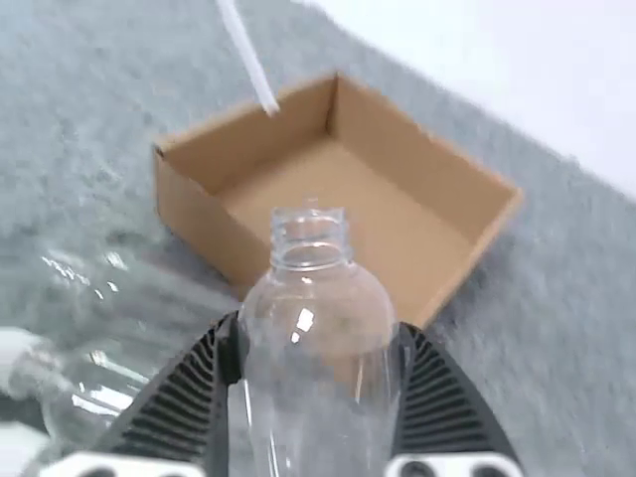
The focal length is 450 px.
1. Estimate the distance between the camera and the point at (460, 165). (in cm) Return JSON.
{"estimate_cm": 29.3}
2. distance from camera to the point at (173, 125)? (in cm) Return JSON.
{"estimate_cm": 32.6}
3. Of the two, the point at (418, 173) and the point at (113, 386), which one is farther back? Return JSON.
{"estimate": "point at (418, 173)"}
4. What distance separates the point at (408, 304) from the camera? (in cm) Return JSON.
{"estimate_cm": 26.6}
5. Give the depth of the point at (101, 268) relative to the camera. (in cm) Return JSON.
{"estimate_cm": 24.1}
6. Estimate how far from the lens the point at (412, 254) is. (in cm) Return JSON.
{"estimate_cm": 29.3}
